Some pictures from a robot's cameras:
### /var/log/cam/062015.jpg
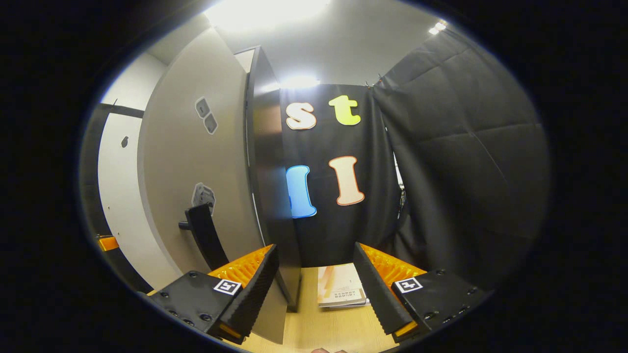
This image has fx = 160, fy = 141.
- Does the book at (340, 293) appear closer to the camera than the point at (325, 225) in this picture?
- yes
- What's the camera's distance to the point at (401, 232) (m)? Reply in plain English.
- Roughly 0.802 metres.
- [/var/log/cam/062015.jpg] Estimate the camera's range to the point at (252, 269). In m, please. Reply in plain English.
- It's roughly 0.091 metres from the lens.
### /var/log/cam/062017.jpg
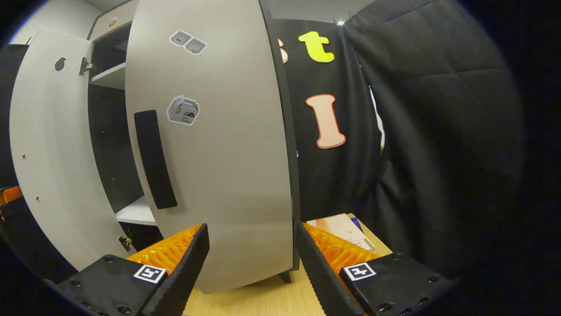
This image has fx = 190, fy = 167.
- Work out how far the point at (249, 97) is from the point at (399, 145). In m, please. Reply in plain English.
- About 0.832 metres.
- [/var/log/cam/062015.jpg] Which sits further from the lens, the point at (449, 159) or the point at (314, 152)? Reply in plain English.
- The point at (314, 152) is the more distant one.
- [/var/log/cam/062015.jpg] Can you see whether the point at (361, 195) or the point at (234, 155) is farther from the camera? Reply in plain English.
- The point at (361, 195) is the more distant one.
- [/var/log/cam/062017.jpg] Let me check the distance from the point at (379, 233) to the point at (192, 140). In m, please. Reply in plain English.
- I'd say 1.107 metres.
